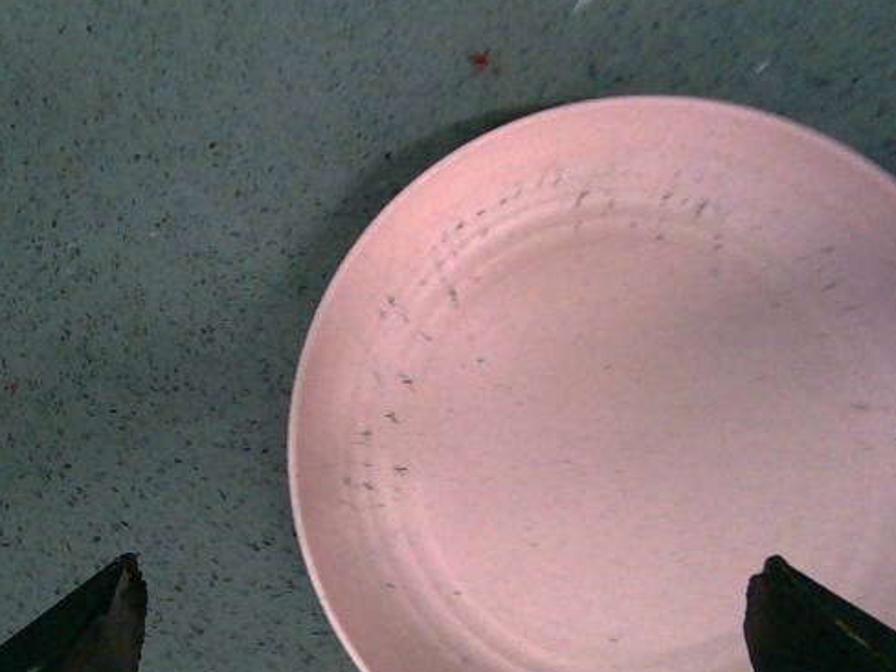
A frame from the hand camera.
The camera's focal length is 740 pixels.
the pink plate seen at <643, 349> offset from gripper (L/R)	right by 8.3 centimetres
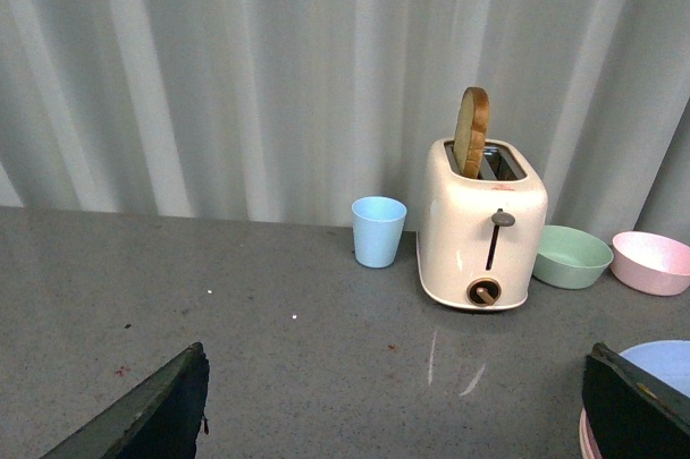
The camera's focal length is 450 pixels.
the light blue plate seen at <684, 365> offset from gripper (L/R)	right by 30.2 centimetres
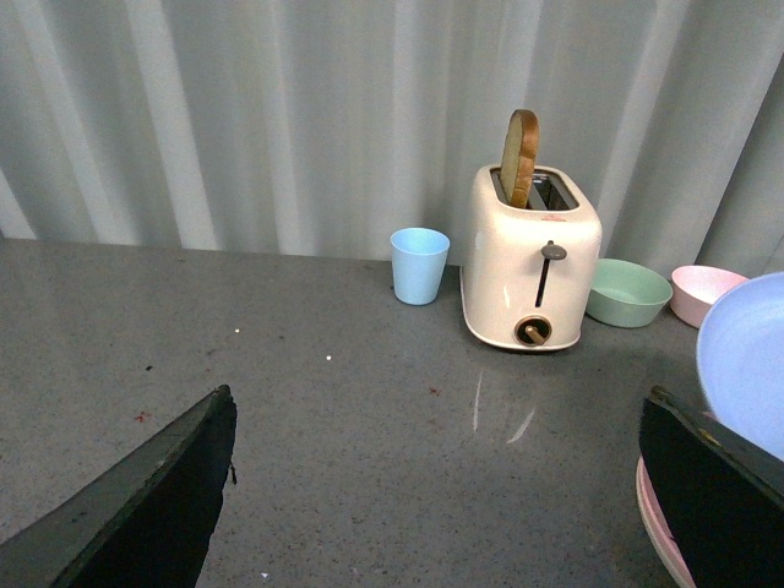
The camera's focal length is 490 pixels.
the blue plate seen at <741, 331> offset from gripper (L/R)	right by 23.7 centimetres
